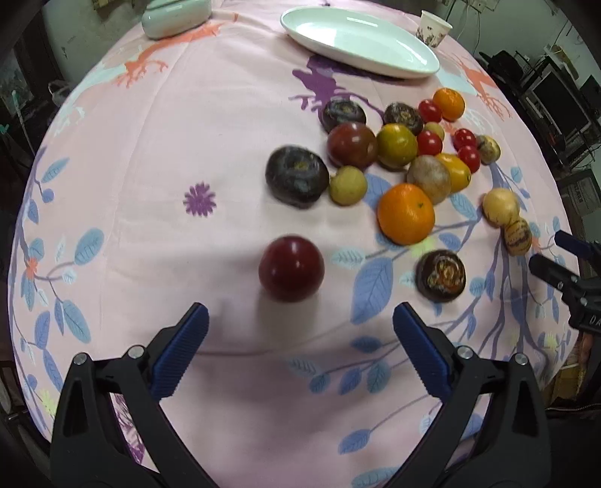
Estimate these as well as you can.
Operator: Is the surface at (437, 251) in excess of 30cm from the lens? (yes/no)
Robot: no
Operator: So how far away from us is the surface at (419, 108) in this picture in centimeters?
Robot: 21.2
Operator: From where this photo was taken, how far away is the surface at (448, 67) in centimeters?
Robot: 29.1
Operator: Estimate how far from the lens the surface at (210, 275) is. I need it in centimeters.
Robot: 14.5
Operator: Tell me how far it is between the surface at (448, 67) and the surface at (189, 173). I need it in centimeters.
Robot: 49.6
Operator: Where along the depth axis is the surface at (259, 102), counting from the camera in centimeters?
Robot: 19.6
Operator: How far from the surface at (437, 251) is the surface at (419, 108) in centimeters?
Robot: 17.5
